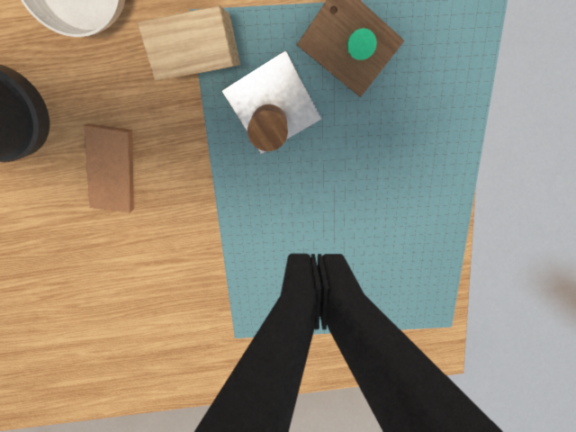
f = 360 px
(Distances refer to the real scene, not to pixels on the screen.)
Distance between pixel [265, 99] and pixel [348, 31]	9 cm
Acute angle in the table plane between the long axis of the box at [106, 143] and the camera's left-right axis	81 deg
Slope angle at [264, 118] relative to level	0 deg
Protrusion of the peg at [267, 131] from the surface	5 cm
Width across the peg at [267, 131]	3 cm
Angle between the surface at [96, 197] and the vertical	90 deg
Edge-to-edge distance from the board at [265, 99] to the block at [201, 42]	1 cm
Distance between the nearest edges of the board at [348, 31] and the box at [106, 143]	18 cm
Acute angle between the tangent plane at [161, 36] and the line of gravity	90 deg
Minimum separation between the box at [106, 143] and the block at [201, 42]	7 cm
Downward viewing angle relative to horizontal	66 deg
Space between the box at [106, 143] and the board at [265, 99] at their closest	10 cm
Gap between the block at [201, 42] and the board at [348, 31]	5 cm
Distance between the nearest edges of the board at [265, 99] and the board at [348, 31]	1 cm
